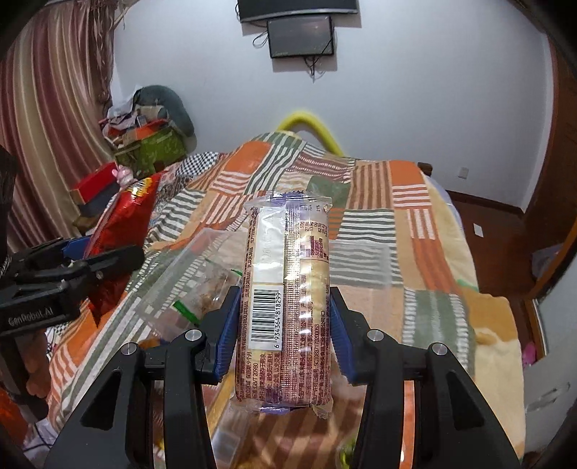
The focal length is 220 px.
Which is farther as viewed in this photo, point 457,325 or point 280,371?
point 457,325

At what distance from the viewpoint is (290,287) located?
0.337 feet

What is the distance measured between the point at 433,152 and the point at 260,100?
50.45 inches

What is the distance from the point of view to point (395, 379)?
5.2 centimetres

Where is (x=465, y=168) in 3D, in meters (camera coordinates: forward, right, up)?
(1.207, 1.408, 0.549)

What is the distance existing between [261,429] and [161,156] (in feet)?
5.64

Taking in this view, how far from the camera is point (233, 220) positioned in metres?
0.47

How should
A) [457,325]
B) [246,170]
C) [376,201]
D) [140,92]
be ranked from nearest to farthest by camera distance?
1. [457,325]
2. [376,201]
3. [246,170]
4. [140,92]

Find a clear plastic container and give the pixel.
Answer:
(195, 274)

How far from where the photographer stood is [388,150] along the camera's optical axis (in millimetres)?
1349

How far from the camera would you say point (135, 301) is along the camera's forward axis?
301 millimetres

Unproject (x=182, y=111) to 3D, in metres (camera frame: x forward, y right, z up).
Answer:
(1.377, -0.763, 0.982)

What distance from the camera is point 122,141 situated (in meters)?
1.25

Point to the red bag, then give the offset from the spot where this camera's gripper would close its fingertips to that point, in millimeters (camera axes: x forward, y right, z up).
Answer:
[123,224], offset (-8, -107, 47)

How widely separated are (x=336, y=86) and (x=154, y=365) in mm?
1543

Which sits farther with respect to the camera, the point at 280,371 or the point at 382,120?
the point at 382,120

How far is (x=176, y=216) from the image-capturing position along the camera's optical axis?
0.58m

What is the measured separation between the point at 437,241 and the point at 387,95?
1225 mm

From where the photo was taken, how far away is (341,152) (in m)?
1.46
